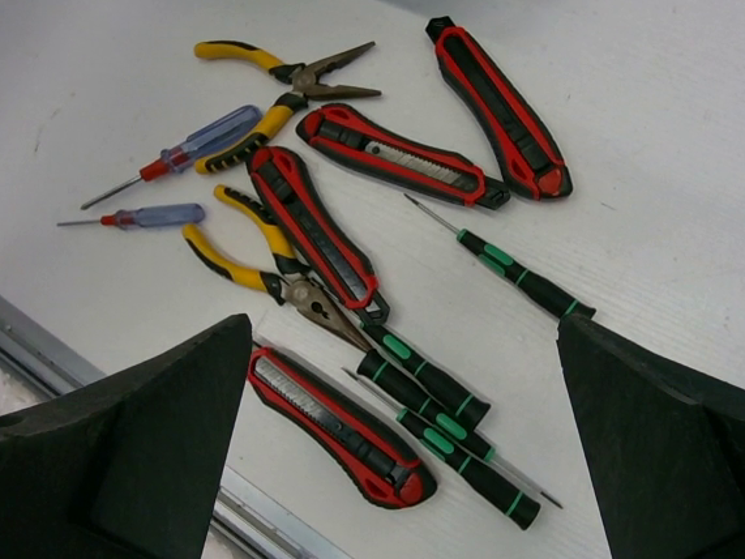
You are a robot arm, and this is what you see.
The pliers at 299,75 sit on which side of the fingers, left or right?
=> Left.
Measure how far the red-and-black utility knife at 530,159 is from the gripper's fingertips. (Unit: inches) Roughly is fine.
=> 8 inches.
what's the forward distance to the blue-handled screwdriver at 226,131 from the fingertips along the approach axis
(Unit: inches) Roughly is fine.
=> 9 inches.
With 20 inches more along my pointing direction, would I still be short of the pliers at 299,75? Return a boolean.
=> False
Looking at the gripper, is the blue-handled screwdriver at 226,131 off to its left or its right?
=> Left.
